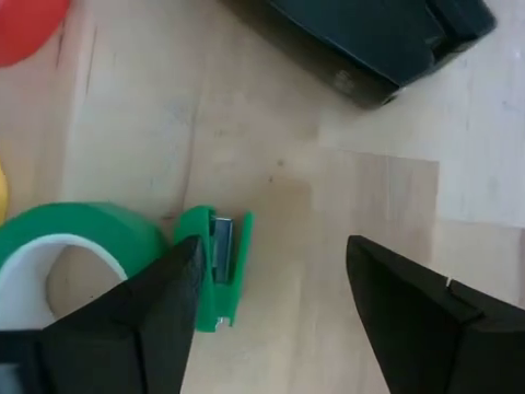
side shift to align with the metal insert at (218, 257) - 0.021 m to the left.
